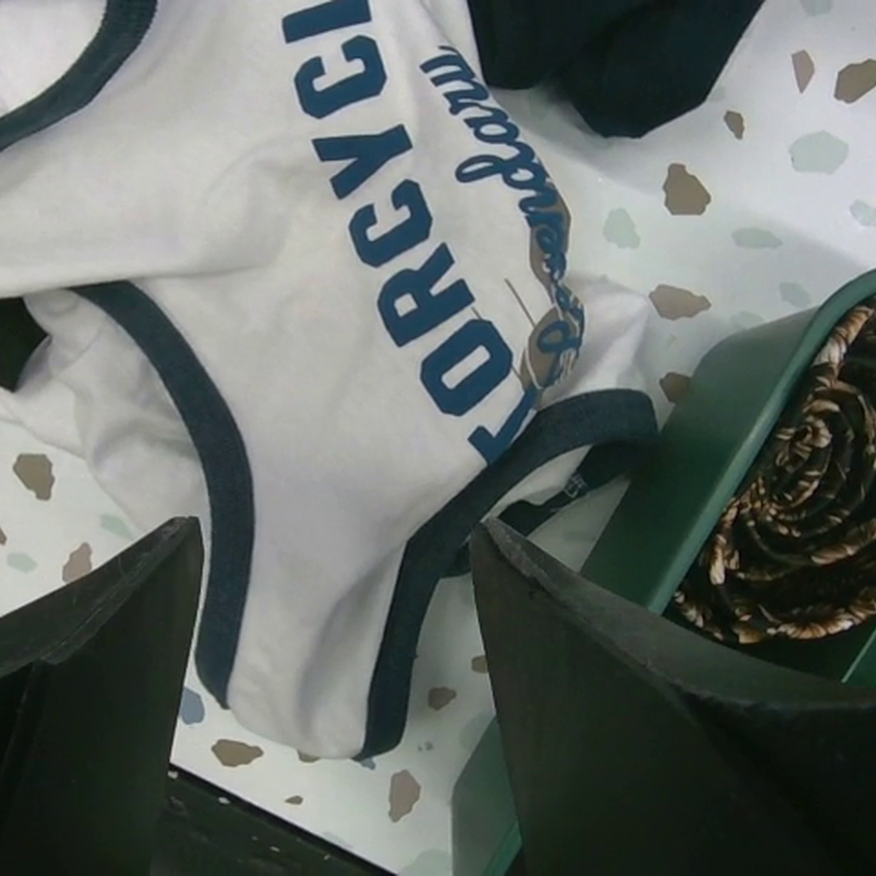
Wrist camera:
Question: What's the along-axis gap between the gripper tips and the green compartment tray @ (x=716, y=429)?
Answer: 5.0 centimetres.

